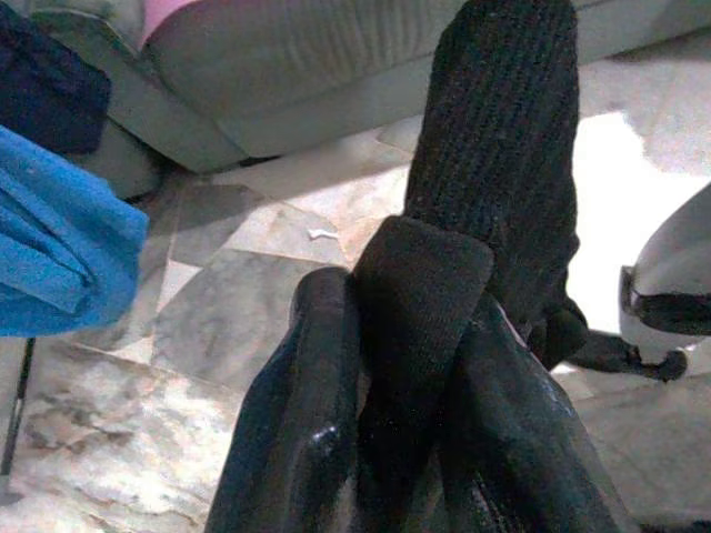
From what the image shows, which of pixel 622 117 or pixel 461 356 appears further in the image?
pixel 622 117

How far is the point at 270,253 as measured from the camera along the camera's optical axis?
1001 millimetres

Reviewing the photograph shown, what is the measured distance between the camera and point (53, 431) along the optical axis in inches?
38.91

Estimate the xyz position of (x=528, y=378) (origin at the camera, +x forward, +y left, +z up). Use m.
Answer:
(0.061, -0.023, -0.015)

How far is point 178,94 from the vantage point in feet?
2.64

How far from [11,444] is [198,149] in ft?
2.52

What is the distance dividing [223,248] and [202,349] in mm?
237

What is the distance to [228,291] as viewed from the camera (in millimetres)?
995

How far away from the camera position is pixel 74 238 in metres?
0.74

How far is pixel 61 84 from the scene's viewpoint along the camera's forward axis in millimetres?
712

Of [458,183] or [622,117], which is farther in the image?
[622,117]

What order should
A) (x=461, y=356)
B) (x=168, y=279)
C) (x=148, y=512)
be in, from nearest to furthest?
(x=461, y=356) → (x=148, y=512) → (x=168, y=279)

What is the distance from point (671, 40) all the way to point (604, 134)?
265 millimetres

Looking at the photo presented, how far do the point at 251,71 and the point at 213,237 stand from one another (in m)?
0.43

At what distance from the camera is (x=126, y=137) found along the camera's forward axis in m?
0.93

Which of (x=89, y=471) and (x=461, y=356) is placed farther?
(x=89, y=471)

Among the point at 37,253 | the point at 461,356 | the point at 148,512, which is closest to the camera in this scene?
the point at 461,356

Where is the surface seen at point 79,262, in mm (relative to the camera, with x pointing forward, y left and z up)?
(760, 475, 6)

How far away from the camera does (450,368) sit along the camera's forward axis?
67 millimetres

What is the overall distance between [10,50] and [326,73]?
468mm

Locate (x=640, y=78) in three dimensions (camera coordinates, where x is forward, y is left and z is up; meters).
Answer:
(0.946, -0.606, 0.402)

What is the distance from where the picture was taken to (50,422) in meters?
1.00

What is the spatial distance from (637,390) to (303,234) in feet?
2.26
